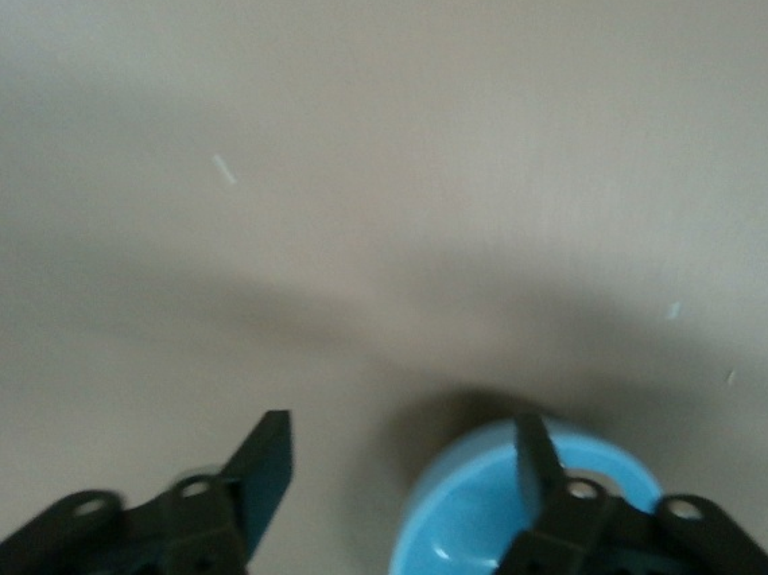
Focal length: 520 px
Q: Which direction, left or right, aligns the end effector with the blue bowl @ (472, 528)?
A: right
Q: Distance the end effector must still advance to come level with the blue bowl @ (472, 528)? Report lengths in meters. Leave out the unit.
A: 0.075
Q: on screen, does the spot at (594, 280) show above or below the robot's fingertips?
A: above
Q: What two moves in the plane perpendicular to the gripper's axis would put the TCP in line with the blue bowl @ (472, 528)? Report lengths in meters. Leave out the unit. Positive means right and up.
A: 0.028, -0.073
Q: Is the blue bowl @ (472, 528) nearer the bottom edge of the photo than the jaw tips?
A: yes
